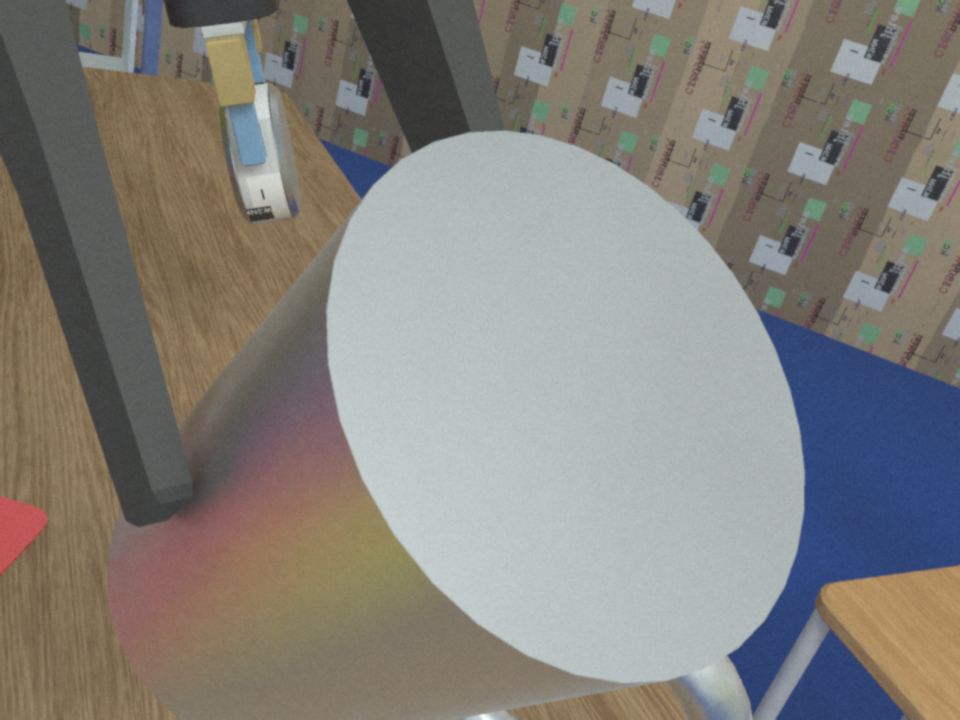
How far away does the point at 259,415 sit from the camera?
0.385 ft

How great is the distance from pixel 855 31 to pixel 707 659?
3194 millimetres

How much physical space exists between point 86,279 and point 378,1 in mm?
108

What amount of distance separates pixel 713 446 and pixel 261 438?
59 millimetres

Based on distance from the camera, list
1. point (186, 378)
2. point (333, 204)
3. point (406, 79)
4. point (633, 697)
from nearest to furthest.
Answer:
point (406, 79), point (633, 697), point (186, 378), point (333, 204)

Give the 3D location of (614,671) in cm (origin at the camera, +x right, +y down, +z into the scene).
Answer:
(1.5, 3.4, 10.3)

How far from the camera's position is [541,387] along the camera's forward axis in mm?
114

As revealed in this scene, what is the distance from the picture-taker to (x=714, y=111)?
3.149 metres

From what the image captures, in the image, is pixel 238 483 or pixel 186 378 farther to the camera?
pixel 186 378

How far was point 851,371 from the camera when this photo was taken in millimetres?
3081

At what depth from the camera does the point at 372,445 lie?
0.099 metres

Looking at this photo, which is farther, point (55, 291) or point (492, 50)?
point (492, 50)

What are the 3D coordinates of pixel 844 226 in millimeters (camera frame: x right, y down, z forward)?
(1220, -447, 3132)

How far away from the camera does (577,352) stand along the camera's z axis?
12.0 cm

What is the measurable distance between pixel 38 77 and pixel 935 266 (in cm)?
333.0

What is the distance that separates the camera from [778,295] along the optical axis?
3303 millimetres

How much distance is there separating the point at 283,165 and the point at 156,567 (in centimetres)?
43.5

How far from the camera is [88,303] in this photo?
0.457 ft

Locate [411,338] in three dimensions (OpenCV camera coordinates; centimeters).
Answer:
(-0.8, -0.2, 10.7)

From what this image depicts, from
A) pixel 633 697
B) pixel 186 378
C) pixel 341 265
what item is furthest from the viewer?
pixel 186 378

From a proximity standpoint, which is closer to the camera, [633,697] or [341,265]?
[341,265]

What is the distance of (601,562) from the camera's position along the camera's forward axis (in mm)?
108

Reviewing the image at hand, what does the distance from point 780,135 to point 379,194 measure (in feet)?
10.611
